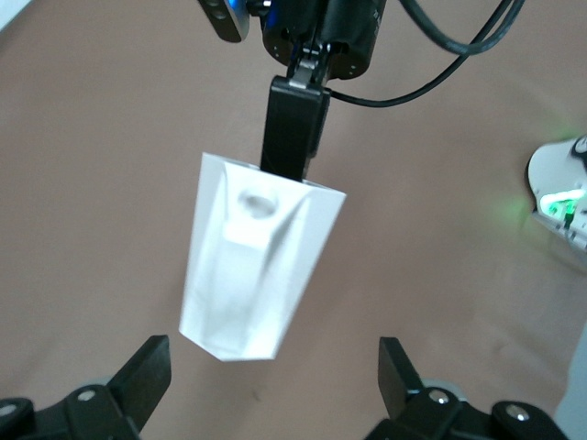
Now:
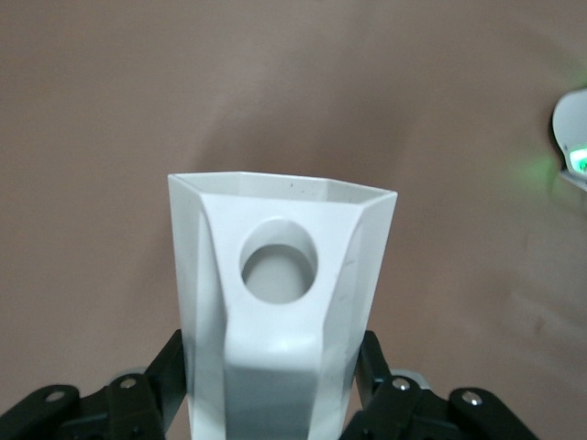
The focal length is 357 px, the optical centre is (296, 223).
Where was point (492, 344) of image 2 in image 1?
[452, 358]
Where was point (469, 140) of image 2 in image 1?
[451, 175]
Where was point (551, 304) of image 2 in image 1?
[511, 330]
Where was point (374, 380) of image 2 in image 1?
on the gripper
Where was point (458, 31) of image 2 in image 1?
[452, 80]
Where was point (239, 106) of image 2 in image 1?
[253, 122]
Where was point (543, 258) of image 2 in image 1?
[508, 287]
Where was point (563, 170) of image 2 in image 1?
[534, 211]
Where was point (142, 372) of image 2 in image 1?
on the gripper
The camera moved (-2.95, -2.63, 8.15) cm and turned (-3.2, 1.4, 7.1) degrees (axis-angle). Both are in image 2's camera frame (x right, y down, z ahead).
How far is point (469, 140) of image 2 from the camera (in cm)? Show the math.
Match in image 1: (451, 175)
Lens distortion: small
Corrected for the turn = (451, 175) rotated by (3.2, -1.4, -7.1) degrees = (434, 137)
Shift in x = 434 - 469 = -35 px
Pixels from centre = 434 - 296 = 138 px
Depth = (focal length * move right - pixels from centre * move ahead) / shift = (357 * (-2.95) - 138 * 8.15) / (-35) = (-1053.15 - 1124.7) / (-35) = -2177.85 / (-35) = 62.2 cm
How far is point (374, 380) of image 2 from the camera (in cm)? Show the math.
Match in image 1: it moves with the camera, so can't triangulate
Depth by eye ≈ 11.9 cm
